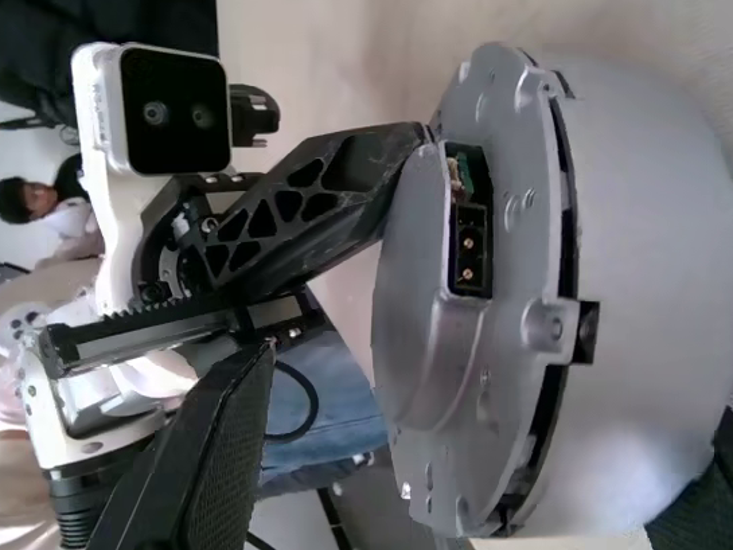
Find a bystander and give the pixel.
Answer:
(34, 207)

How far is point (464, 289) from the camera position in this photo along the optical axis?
0.265 feet

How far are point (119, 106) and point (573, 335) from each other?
143 millimetres

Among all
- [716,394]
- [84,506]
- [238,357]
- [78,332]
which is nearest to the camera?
[716,394]

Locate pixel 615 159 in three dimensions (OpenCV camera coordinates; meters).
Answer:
(0.032, -0.015, 0.069)

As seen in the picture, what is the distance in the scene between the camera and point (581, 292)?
0.07 m

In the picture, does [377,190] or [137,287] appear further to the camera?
[137,287]

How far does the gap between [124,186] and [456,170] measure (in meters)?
0.11

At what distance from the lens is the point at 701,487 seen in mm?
67

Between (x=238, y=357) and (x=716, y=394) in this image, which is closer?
(x=716, y=394)

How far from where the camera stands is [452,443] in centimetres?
8.9

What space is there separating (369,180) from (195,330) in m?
0.06

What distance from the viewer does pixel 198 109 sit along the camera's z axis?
0.17 meters

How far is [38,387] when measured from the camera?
0.762 ft

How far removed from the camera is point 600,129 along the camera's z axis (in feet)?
0.23

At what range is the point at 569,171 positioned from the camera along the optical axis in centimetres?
6.8

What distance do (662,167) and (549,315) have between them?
0.03 m

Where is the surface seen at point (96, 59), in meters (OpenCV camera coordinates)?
(-0.082, -0.065, 0.159)
